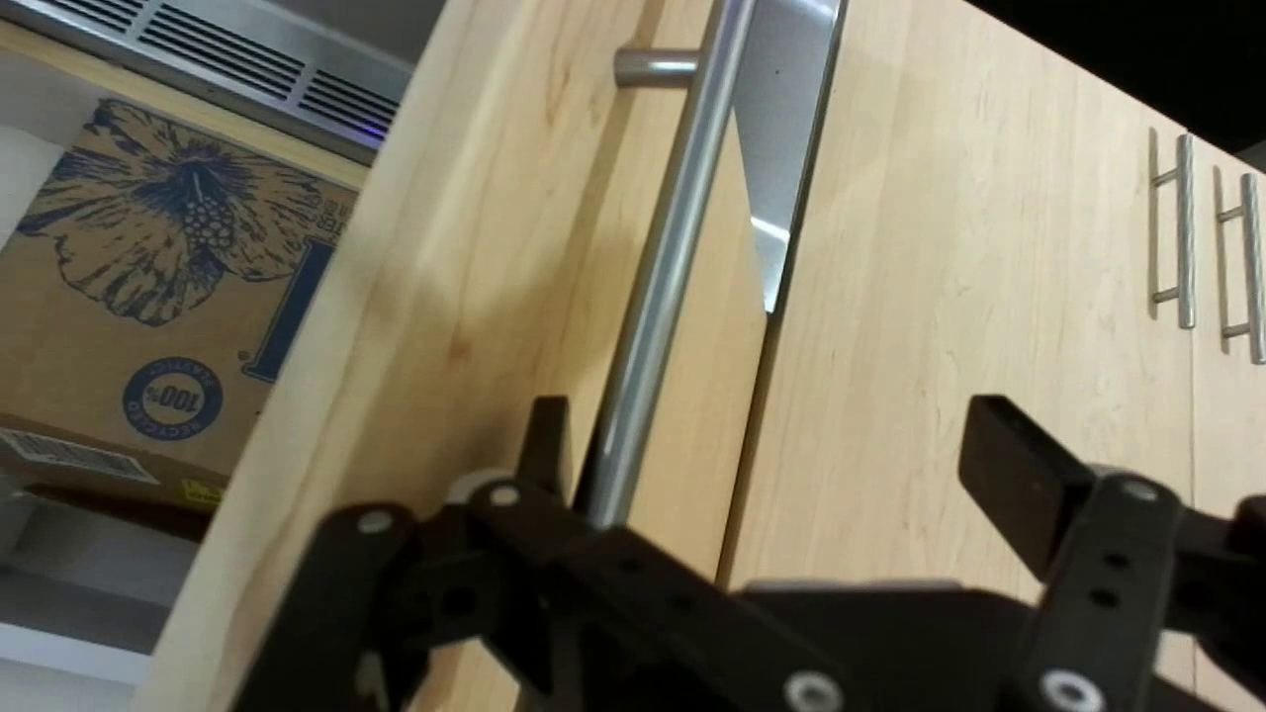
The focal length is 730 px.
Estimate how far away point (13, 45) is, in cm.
41.0
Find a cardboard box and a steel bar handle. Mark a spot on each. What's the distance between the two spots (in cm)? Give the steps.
Cardboard box: pixel (164, 258), depth ≈ 41.1 cm
Steel bar handle: pixel (1180, 293), depth ≈ 66.4 cm
Gap in the image plane ≈ 76.3 cm
Depth gap = 66.4 − 41.1 = 25.3 cm
Distance = √(gap in the image plane² + depth gap²) = √(76.3² + 25.3²) = 80.4 cm
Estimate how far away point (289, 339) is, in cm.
42.1
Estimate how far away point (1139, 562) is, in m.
0.093
